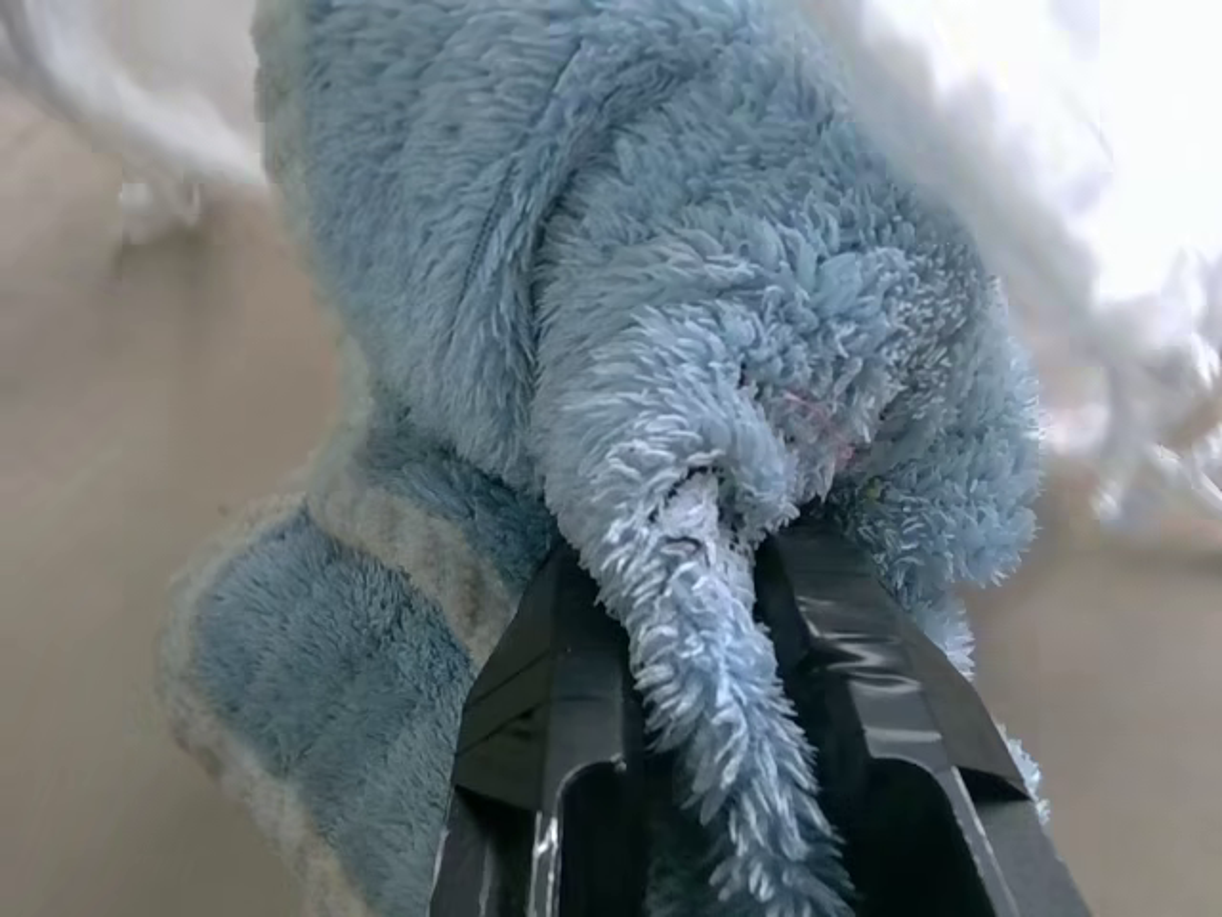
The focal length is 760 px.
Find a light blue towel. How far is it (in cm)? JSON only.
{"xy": [652, 314], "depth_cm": 6.8}
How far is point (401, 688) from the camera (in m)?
0.10
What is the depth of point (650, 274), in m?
0.07
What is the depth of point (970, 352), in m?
0.08
